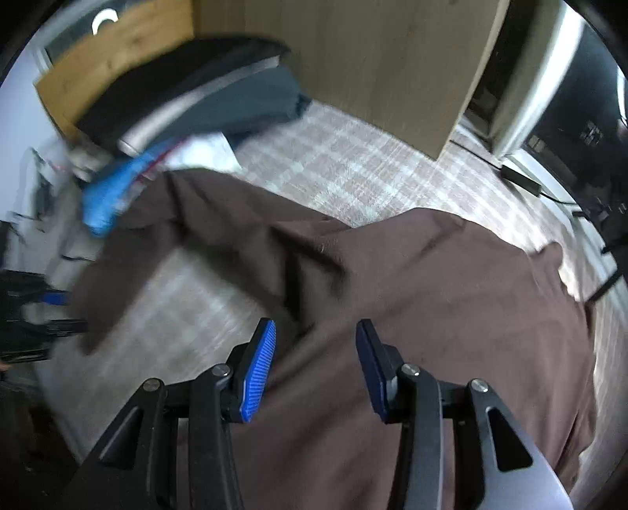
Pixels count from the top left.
Operator: Which of the two, the wooden panel seen at (x=353, y=59) or the spot at pixel (x=148, y=216), is further from the camera?
Robot: I'd go with the wooden panel seen at (x=353, y=59).
Operator: Which of the two, the spot at pixel (x=238, y=65) or the spot at pixel (x=318, y=112), is further from the camera?
Robot: I'd go with the spot at pixel (x=318, y=112).
Operator: Which of the two, the spot at pixel (x=398, y=288) or the spot at pixel (x=143, y=431), is further from the camera?
Robot: I'd go with the spot at pixel (x=398, y=288).
Operator: How far does the spot at pixel (x=366, y=309) lie from the point of view of this shot?
Robot: That's 0.172 m.
Operator: So how far away from us is the spot at pixel (x=215, y=288) in this picture?
Robot: Its depth is about 0.195 m.
